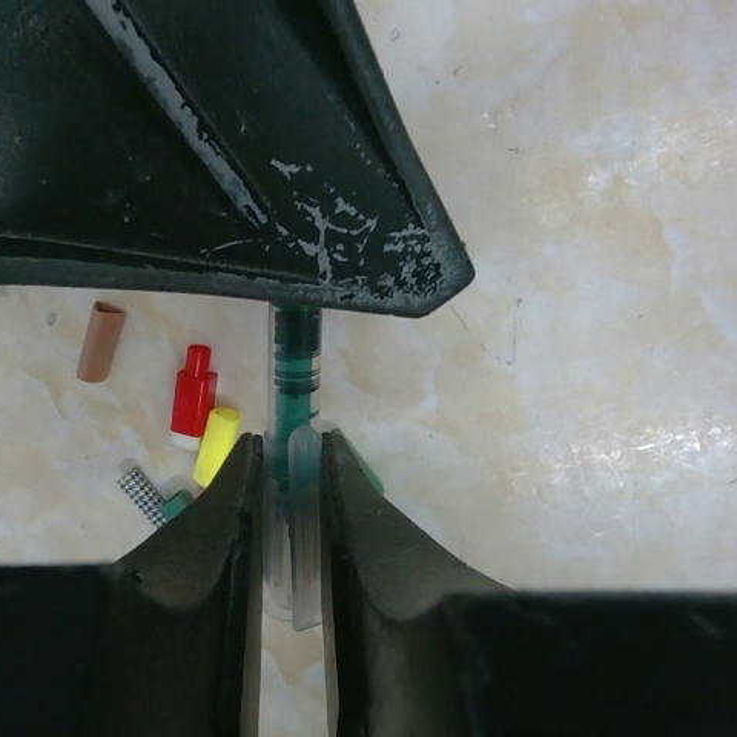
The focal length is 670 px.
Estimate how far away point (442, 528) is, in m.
0.249
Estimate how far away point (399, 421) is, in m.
0.242
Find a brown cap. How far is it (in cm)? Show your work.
Pixel: (100, 340)
Opposite edges: (89, 381), (111, 304)
Span in the image = √((111 - 89)² + (381 - 304)²) = 80 px
Actual span ≈ 3.2 cm
Depth = focal length × actual span / span in the image = 670 × 3.2 / 80 = 26.8 cm
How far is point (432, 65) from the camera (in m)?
0.208
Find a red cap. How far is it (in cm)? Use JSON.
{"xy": [194, 393], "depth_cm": 24.7}
